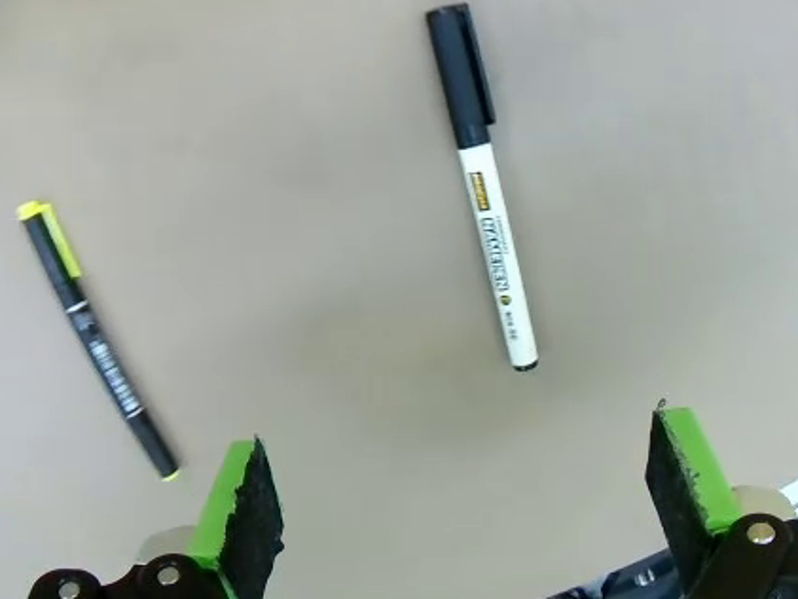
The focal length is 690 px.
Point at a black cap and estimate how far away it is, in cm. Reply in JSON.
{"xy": [452, 33], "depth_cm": 22.9}
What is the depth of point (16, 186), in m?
0.260
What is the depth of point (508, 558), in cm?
28.3
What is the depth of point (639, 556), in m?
0.280
